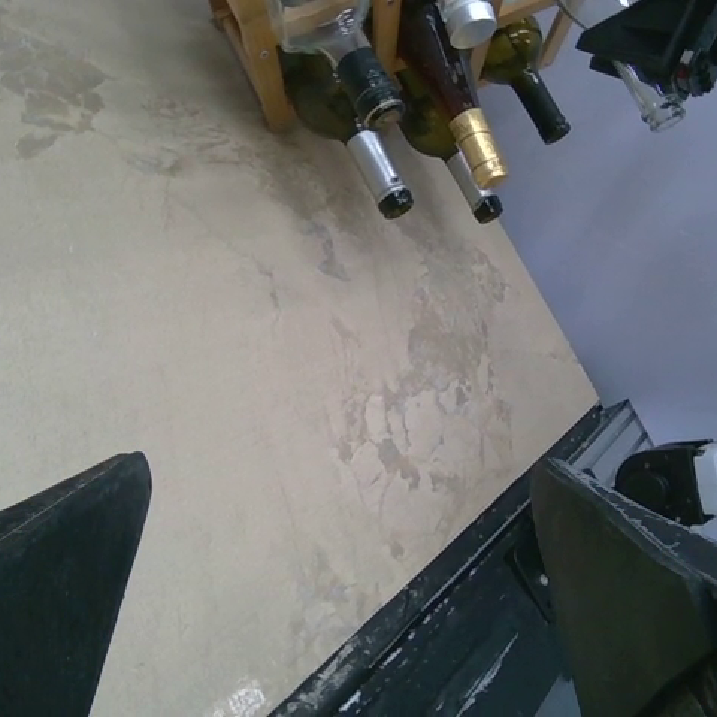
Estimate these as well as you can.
(1) Which way must you shift to be aligned with the wine rack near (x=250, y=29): left or right?
Solution: left
(2) What's the forward offset of the wine rack from the fingertips along the tool axis? Use m.
Solution: ~0.384 metres
